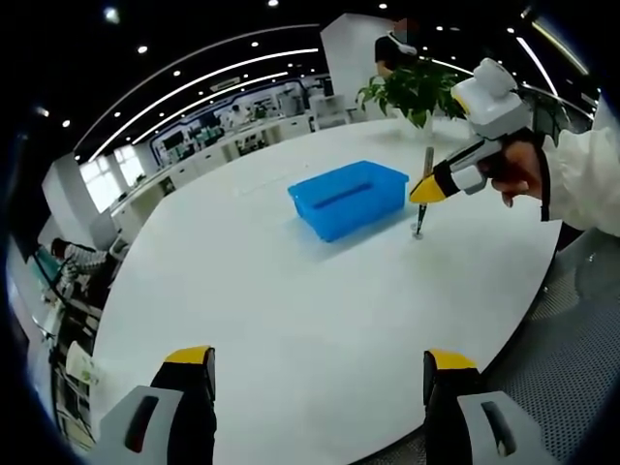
[request] How far into the scene is the point at (304, 82), counting from the camera, in mm?
[reply] 4045
[request] i need the depth for the point at (188, 294)
Answer in mm.
[reply] 266
[request] Camera-to-tweezers @ (421, 216) range, in mm?
[reply] 237
